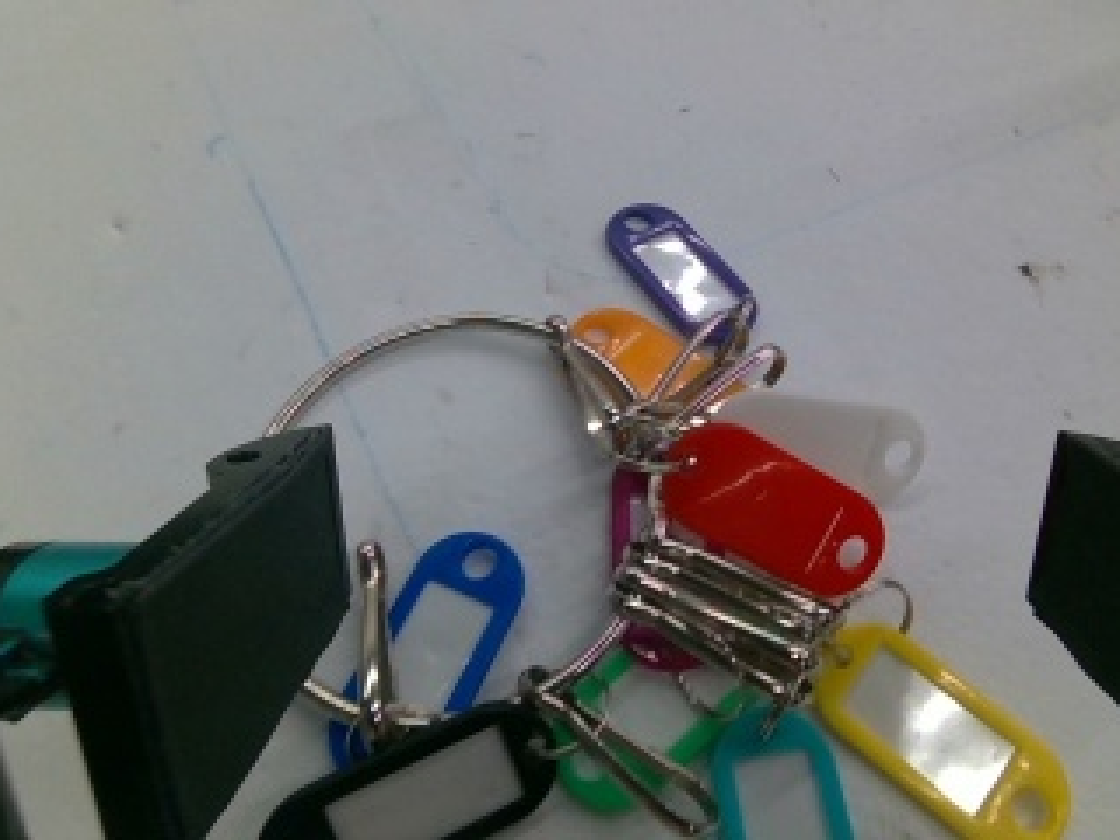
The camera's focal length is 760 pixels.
**Question:** Longest side of the red tag at 750,498 — how long?
**Answer:** About 4.5 cm, I think.

**Question:** To grasp the red tag at 750,498, what opening width is needed?
**Answer:** Around 2.1 cm across.

**Question:** What is the distance between the camera and the red tag at 750,498?
**Answer:** Its depth is about 14.3 cm.

